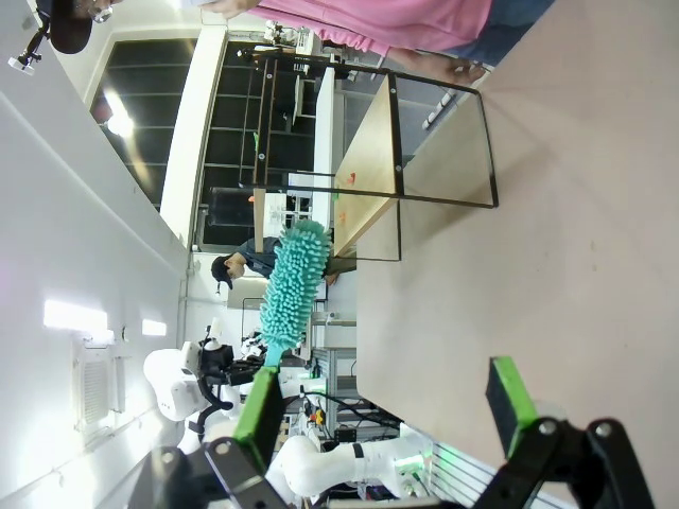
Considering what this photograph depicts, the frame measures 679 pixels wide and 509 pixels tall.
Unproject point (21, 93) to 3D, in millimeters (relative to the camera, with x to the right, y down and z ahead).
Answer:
(-1759, -977, 1501)

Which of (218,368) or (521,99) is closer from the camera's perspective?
(521,99)

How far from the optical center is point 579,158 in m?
0.358

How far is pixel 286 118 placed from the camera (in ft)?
19.476

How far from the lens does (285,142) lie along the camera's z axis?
5711 millimetres

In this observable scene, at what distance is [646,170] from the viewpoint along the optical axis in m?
0.266

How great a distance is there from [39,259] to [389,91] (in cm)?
242.1

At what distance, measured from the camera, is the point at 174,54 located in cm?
558.9

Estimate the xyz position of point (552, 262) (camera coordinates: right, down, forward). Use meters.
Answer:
(0.258, -0.005, 0.406)

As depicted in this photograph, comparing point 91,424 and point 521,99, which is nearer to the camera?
point 521,99

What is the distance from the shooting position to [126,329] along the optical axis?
342.4cm

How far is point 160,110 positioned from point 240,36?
1812 millimetres

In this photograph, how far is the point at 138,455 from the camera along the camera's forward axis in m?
3.370

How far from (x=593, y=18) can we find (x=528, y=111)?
16.8 centimetres

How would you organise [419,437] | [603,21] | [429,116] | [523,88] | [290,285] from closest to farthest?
[603,21] < [523,88] < [290,285] < [419,437] < [429,116]

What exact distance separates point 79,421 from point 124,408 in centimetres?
94.3

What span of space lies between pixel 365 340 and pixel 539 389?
0.741 meters

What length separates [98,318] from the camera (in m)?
2.799

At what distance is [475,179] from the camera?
1.904 feet

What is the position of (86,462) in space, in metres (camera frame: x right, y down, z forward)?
(-1.888, 1.504, 2.261)

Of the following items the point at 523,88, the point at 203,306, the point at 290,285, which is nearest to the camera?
the point at 523,88

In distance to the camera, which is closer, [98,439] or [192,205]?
[98,439]

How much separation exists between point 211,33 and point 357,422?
6454mm
